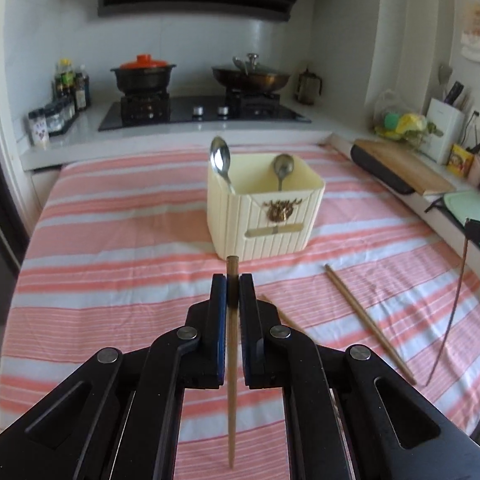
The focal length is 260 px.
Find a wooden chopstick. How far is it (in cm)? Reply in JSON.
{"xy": [332, 275], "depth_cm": 37.9}
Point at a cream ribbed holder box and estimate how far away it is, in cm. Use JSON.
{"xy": [258, 221], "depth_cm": 35.4}
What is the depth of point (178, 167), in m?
0.629
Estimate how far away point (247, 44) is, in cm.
106.5
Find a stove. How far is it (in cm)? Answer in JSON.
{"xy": [135, 110], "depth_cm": 81.2}
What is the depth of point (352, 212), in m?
0.522
